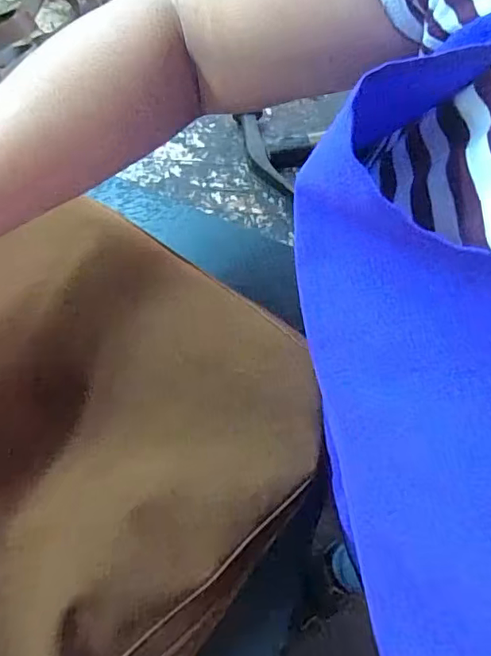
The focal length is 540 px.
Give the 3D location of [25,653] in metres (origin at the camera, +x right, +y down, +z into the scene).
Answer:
(-0.103, 0.145, 0.286)

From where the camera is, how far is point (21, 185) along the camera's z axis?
0.26 m

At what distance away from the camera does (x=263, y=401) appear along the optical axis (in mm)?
330

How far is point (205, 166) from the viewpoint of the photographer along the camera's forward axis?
0.51m

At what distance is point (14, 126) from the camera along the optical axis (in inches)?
9.73

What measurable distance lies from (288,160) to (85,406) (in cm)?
29.8

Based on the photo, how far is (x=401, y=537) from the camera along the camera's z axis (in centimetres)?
22.2

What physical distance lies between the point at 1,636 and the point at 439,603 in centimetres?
20.2

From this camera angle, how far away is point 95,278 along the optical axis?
0.37m

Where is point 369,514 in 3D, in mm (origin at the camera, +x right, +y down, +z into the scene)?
(50, 71, 240)

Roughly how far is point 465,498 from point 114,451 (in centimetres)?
20.8

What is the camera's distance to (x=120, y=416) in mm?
349

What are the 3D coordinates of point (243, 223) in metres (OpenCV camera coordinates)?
(-0.003, -0.102, 0.492)

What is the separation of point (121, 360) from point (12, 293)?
0.09 meters

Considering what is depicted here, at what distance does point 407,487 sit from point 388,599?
1.72 inches

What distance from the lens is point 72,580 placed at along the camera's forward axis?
30.1 centimetres

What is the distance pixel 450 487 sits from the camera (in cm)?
20.2

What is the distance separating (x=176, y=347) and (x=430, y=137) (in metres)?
0.21
